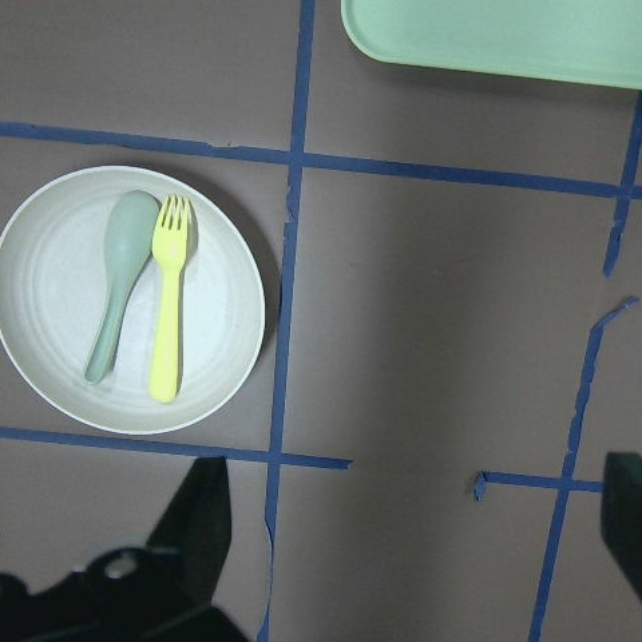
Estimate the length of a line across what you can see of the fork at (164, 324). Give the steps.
Actual span ≈ 15.6 cm
Edge pixels: (159, 401), (173, 196)
Span in the image = sqrt((173 - 159)^2 + (401 - 196)^2) = 205 px
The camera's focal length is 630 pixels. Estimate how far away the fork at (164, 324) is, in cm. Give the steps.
Distance from the camera = focal length * actual span / span in the image = 630 * 15.6 / 205 = 47.9 cm
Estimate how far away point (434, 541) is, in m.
0.526
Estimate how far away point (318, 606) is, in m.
0.544
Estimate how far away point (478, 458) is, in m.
0.506
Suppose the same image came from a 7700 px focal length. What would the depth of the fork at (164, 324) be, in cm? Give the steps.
Distance from the camera = focal length * actual span / span in the image = 7700 * 15.6 / 205 = 586.0 cm
